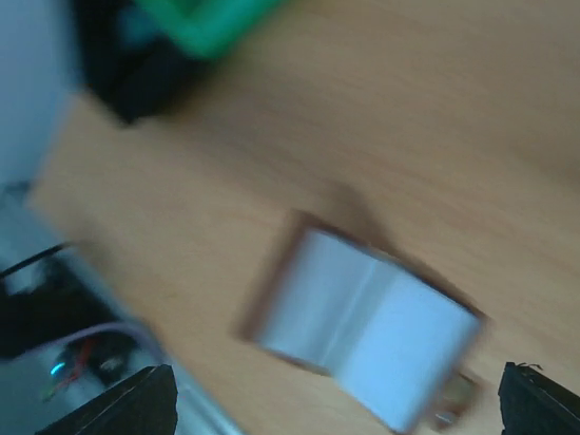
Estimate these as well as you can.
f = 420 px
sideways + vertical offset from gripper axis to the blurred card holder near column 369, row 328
It's 2.3 cm to the right and 11.3 cm down.

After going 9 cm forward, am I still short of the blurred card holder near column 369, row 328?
Yes.

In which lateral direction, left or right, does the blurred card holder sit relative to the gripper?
Should be right.

